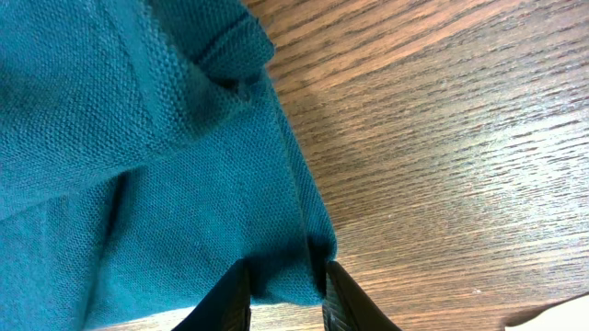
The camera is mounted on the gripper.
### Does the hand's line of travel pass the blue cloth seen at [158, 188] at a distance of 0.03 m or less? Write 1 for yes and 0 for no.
0

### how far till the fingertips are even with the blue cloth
0.015 m

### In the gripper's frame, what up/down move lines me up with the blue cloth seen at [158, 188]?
0.022 m up

